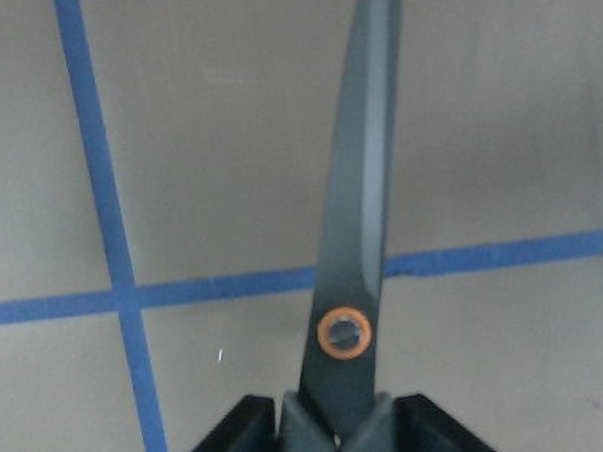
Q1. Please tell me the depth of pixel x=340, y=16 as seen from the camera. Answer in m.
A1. 0.250 metres

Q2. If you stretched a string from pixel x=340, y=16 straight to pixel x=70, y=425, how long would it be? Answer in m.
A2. 0.206 metres

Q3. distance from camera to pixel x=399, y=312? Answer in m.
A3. 0.267 metres

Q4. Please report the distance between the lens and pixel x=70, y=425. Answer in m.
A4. 0.283 metres

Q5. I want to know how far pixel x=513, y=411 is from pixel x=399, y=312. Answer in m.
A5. 0.063 metres

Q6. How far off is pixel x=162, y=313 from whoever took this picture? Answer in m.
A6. 0.272 metres

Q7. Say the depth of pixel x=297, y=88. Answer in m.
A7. 0.255 metres

